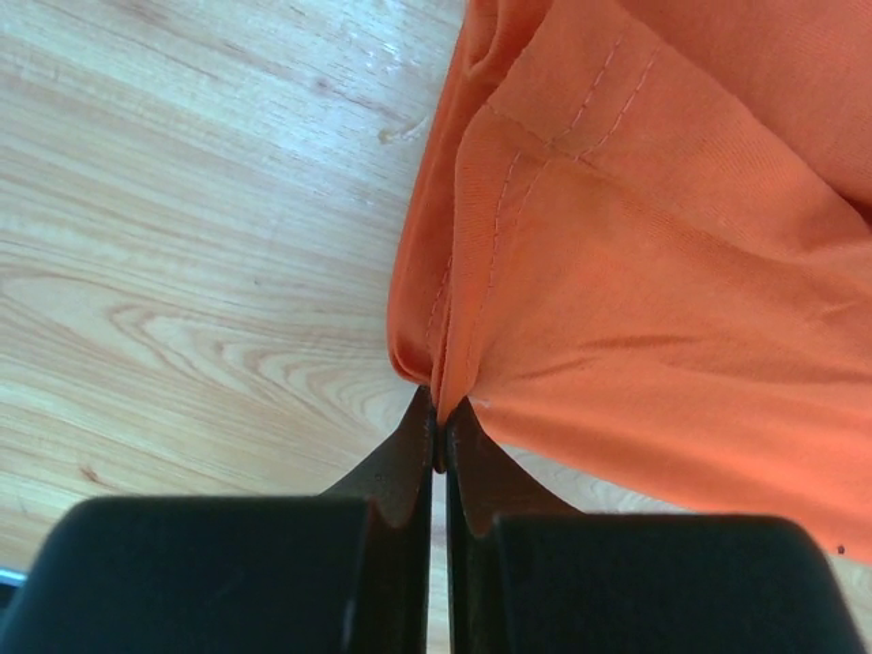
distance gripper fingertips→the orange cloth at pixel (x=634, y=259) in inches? around 2.5 inches
